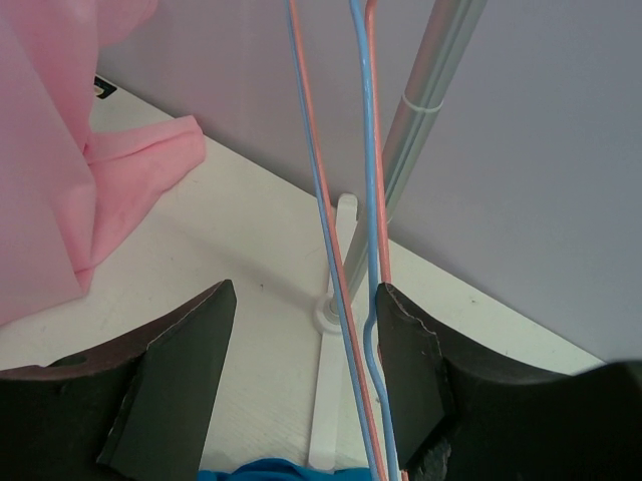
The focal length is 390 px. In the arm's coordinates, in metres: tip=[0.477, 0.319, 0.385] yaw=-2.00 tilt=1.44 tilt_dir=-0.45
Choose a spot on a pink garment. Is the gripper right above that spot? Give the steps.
Pink garment: at (78, 187)
Going straight down, the gripper lands at: (267, 420)
Error right in the image ≈ -0.240 m
Error up in the image ≈ 0.229 m
Image right, in the arm's axes = (cos(yaw), sin(yaw)) = (cos(-2.00), sin(-2.00)) = (-0.416, -0.909)
Image up, in the arm's axes = (-sin(yaw), cos(yaw)) = (0.909, -0.416)
Move = error right × image right + error up × image up = -0.240 × (-0.416, -0.909) + 0.229 × (0.909, -0.416) = (0.308, 0.123) m
Goal = tip + move = (0.477, 0.319) + (0.308, 0.123) = (0.785, 0.442) m
Length of the move = √(0.308² + 0.123²) = 0.332 m
Lined up (within 0.02 m)? 0.332 ≥ 0.02, so no
